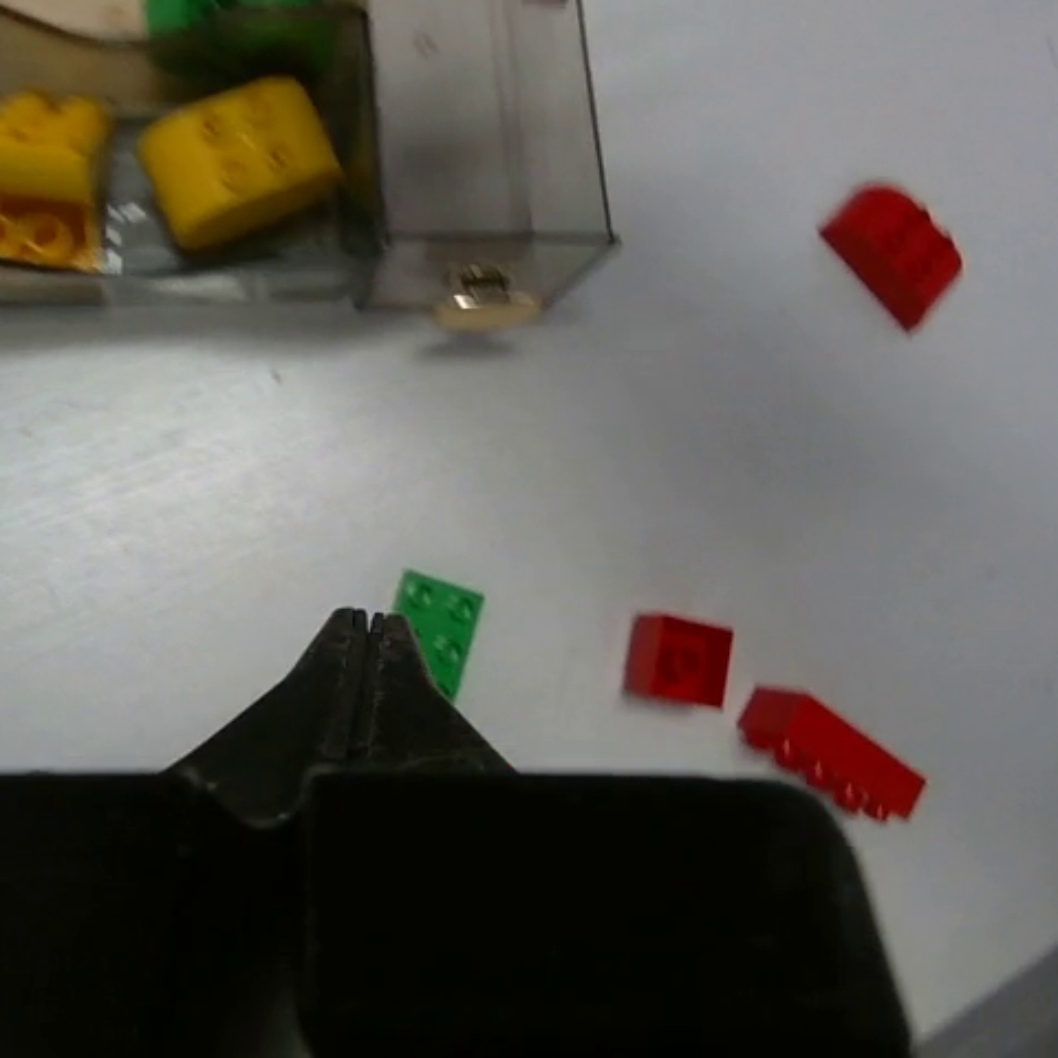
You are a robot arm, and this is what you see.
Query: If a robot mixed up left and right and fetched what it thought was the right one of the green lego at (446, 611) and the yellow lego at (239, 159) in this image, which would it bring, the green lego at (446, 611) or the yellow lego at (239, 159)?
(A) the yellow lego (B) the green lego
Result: (A)
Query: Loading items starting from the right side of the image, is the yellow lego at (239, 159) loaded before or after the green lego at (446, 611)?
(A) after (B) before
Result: (A)
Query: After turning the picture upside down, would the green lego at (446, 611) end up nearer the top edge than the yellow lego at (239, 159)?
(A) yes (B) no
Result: (A)
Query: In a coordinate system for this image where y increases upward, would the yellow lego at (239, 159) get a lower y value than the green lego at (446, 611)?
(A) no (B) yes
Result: (A)
